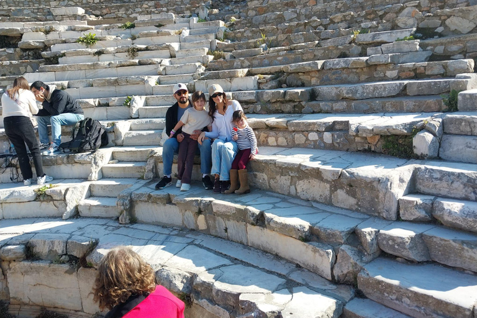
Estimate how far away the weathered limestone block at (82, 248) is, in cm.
477.7
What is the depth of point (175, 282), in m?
3.783
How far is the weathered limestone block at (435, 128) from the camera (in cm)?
397.1
